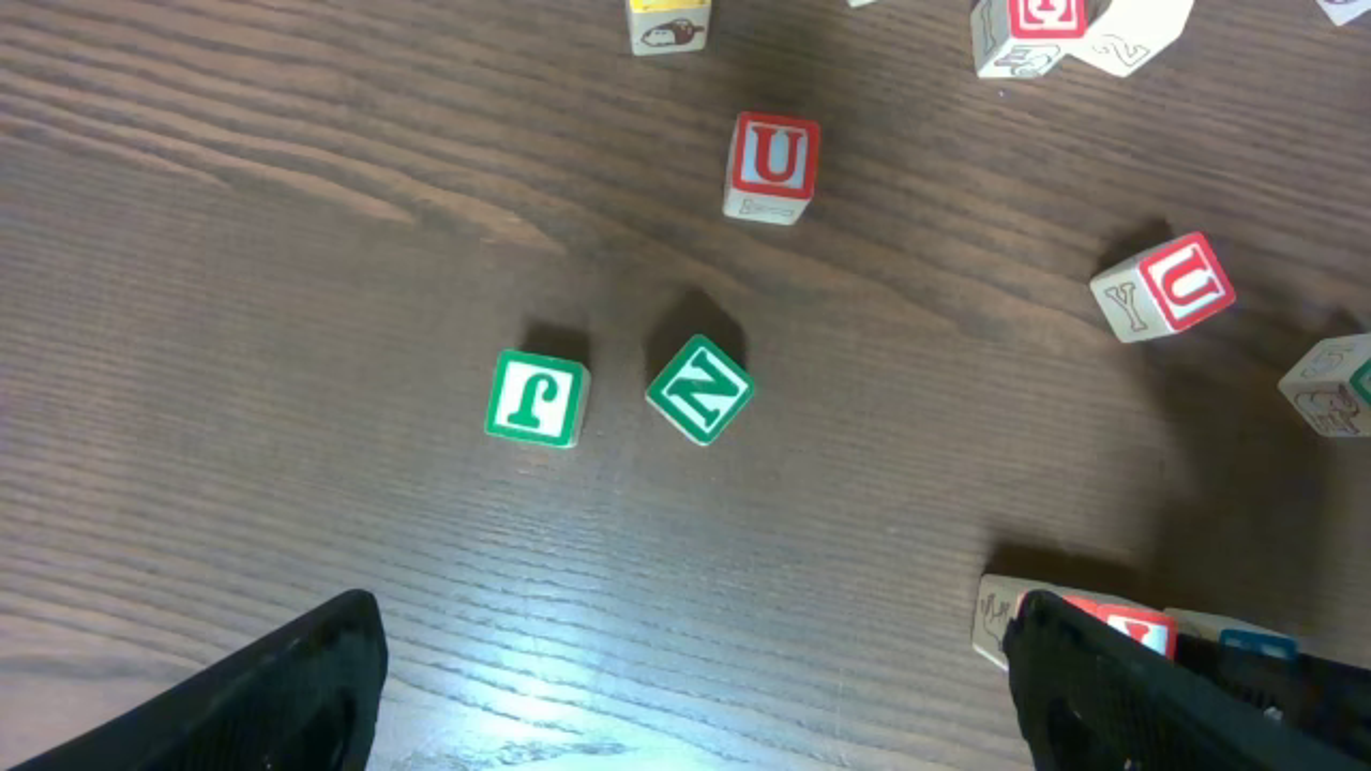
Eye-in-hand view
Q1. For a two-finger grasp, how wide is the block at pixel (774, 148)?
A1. ~3.1 cm

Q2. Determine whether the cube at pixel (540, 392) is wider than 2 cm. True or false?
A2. true

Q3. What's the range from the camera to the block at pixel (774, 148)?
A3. ~25.2 cm

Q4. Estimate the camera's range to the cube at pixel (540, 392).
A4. ~24.1 cm

